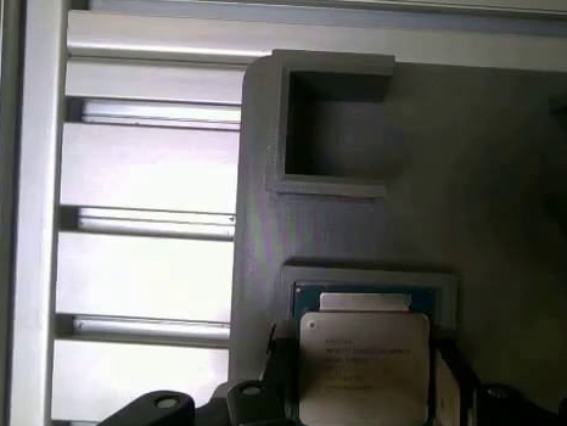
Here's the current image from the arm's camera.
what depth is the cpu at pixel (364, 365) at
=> 0.154 meters
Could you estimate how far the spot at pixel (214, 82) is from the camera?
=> 0.175 meters
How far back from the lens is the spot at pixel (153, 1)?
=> 0.178 meters
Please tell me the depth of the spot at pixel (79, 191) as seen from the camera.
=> 0.180 meters
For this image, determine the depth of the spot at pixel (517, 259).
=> 0.161 meters
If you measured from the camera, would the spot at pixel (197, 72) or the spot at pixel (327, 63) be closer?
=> The spot at pixel (327, 63)
